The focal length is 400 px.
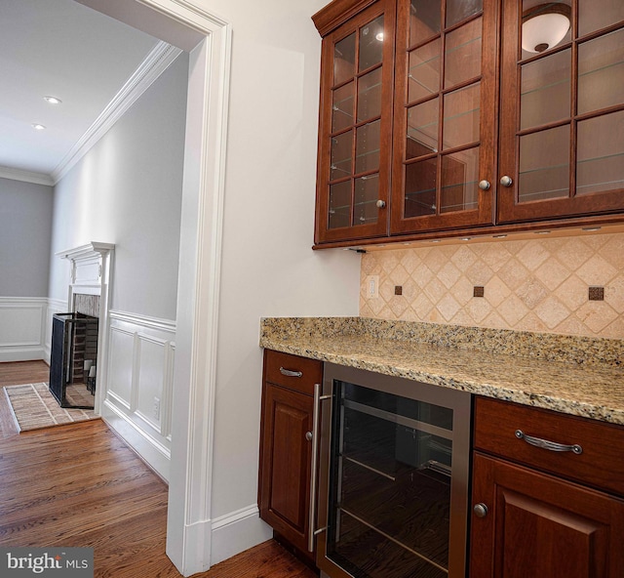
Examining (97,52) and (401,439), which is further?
(97,52)

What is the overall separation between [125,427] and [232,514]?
5.46 ft

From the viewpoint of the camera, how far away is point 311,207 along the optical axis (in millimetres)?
2018

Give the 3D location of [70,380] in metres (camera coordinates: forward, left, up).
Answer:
(4.05, 2.42, -0.91)

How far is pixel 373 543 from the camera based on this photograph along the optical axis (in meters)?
1.36

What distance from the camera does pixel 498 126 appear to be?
1.36 metres

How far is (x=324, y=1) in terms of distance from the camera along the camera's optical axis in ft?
6.77

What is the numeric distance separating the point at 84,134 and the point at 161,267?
2.76 metres

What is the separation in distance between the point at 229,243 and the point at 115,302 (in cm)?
211

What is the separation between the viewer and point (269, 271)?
1.85 metres

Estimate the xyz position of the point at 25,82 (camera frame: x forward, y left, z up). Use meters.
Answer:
(3.32, 2.34, 1.69)

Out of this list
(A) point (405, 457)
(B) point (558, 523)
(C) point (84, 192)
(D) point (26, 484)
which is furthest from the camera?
(C) point (84, 192)

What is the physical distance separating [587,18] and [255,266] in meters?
1.41

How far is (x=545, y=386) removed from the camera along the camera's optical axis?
3.36 ft

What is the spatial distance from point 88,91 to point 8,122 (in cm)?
144

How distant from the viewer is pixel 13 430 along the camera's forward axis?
314 cm

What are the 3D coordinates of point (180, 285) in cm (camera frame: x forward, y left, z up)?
(170, 55, 1)

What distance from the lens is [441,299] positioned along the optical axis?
6.12 feet

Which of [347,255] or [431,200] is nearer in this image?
[431,200]

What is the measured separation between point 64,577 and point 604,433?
6.19 feet

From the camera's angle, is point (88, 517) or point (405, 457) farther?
point (88, 517)

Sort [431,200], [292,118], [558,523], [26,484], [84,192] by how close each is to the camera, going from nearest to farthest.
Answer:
[558,523] → [431,200] → [292,118] → [26,484] → [84,192]

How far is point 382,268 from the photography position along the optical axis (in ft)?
6.99
